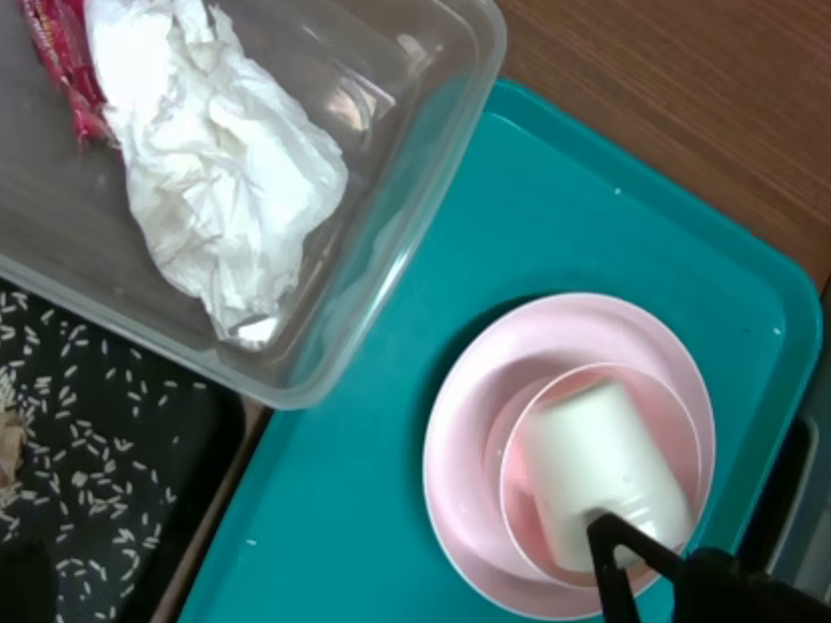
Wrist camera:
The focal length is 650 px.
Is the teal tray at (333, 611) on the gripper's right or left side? left
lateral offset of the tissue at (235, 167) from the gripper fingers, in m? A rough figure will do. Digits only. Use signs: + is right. -0.06
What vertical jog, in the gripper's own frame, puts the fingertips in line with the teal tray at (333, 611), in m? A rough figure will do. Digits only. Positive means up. -0.22
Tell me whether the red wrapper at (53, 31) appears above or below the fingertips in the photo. above
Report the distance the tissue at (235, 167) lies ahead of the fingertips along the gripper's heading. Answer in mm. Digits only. 235
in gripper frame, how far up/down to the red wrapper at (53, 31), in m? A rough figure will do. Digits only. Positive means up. 0.07
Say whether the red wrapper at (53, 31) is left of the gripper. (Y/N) Y
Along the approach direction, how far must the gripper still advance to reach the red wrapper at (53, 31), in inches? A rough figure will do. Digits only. 9
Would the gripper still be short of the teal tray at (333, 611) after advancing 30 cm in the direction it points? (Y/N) N
